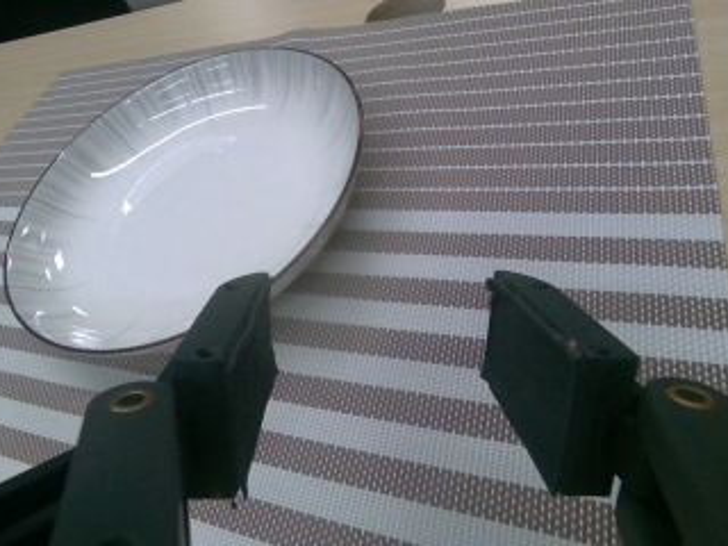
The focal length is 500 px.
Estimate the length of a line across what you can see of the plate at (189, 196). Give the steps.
True size: about 17.6 cm
Edge pixels: (5, 281), (361, 120)
Size in the image = sqrt((361 - 5)^2 + (281 - 120)^2) = 391 px
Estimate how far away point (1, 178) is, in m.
0.35
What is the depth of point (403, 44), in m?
0.29
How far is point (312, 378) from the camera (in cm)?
18.5
